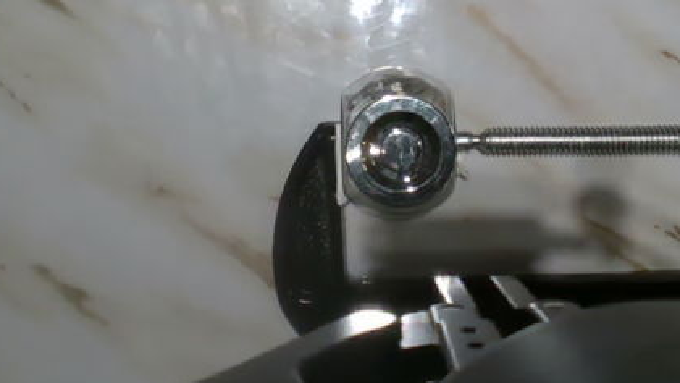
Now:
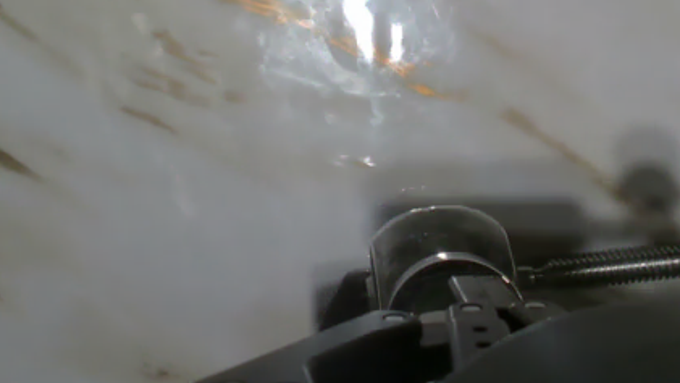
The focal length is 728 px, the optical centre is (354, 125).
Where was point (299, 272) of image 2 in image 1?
[282, 120]
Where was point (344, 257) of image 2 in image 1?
[321, 113]
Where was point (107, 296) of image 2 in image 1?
[121, 122]
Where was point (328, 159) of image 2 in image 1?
[317, 29]
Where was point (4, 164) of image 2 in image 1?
[46, 1]
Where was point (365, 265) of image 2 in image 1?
[336, 117]
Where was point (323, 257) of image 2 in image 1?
[303, 111]
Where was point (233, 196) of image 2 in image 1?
[234, 51]
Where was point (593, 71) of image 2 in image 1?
out of view
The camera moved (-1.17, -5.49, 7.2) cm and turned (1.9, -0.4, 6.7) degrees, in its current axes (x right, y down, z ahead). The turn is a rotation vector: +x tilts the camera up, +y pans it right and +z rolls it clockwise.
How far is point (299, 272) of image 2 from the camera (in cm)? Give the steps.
Same point in image 1: (282, 120)
Lens distortion: small
Corrected for the turn = (282, 120) rotated by (-1.9, 0.4, -6.7) degrees = (288, 152)
Parallax in y = 152 - 272 = -120 px
Pixels from centre = 152 - 125 = 27 px
Depth = (focal length * move down - pixels from centre * move ahead) / parallax = (728 * (-5.49) - 27 * 7.2) / (-120) = (-3996.72 - 194.4) / (-120) = -4191.12 / (-120) = 34.9 cm
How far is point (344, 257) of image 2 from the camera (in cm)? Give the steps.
Same point in image 1: (321, 113)
Lens distortion: small
Corrected for the turn = (321, 113) rotated by (-1.9, 0.4, -6.7) degrees = (326, 141)
Parallax in y = 141 - 257 = -116 px
Pixels from centre = 141 - 125 = 16 px
Depth = (focal length * move down - pixels from centre * move ahead) / parallax = (728 * (-5.49) - 16 * 7.2) / (-116) = (-3996.72 - 115.2) / (-116) = -4111.92 / (-116) = 35.4 cm
